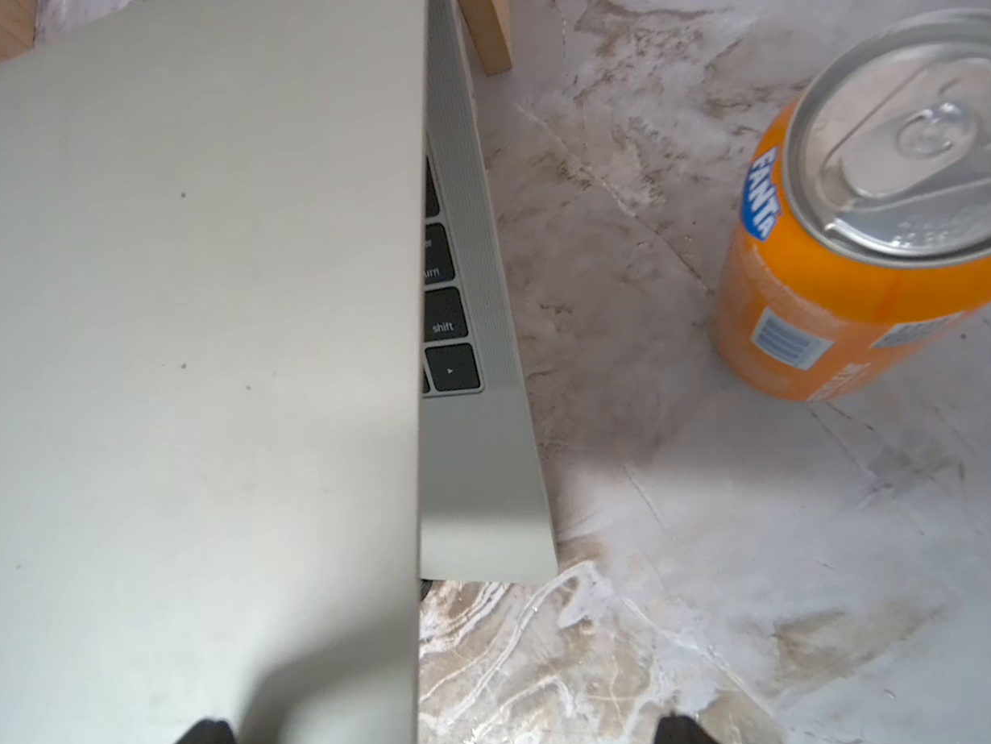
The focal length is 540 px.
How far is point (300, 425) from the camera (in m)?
0.107
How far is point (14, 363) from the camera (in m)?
0.142
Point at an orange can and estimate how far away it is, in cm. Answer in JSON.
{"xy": [912, 184], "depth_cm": 11.6}
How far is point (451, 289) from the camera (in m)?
0.173
